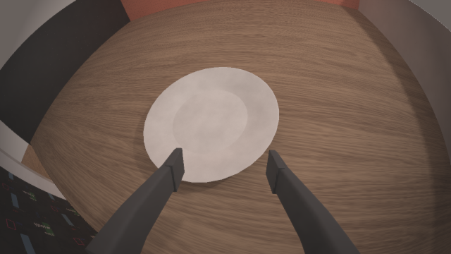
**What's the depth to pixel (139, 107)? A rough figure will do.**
around 355 millimetres

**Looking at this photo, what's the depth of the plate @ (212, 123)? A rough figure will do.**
around 288 millimetres

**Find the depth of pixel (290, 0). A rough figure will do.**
around 663 millimetres

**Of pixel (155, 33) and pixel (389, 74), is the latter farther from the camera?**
no

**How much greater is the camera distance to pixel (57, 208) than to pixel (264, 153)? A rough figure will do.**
around 241 millimetres

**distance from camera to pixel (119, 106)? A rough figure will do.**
around 377 millimetres

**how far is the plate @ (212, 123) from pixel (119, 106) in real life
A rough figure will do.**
around 276 millimetres

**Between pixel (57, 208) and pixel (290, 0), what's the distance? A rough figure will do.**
around 1698 millimetres

